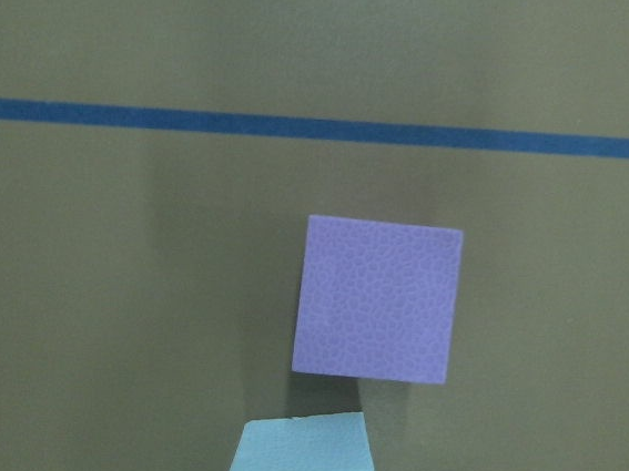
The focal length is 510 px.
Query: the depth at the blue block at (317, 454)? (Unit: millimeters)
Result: 217
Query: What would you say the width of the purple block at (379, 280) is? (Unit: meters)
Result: 0.060
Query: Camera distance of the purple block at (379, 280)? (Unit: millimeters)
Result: 198
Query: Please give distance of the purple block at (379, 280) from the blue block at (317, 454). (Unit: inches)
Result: 3.2
